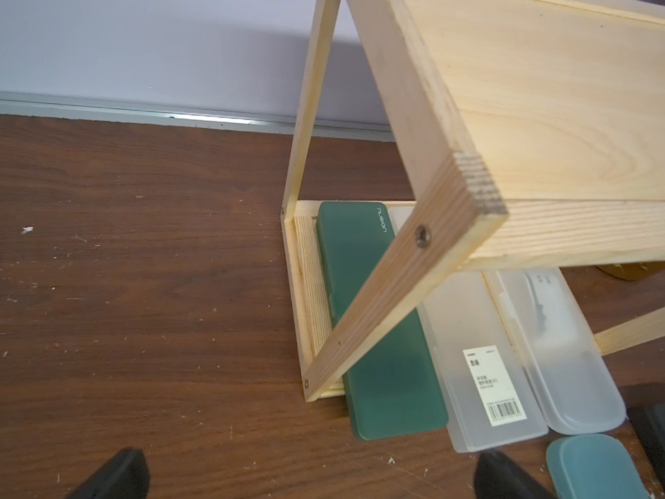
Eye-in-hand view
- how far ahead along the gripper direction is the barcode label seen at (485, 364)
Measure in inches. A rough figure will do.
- 6 inches.
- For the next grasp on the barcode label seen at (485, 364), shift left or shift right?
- Right.
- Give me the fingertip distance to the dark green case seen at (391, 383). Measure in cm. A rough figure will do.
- 17 centimeters.
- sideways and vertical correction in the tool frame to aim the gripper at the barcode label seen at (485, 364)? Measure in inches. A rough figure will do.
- Right 6 inches and down 4 inches.
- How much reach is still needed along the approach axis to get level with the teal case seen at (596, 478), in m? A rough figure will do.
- 0.11 meters.
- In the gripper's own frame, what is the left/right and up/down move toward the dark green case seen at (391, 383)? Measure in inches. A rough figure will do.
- Right 2 inches and down 4 inches.
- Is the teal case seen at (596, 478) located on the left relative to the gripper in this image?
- No.
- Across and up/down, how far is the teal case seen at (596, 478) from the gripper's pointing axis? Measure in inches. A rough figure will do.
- Right 10 inches and down 8 inches.
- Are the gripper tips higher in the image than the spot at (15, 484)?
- Yes.
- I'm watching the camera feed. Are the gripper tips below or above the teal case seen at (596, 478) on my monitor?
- Above.
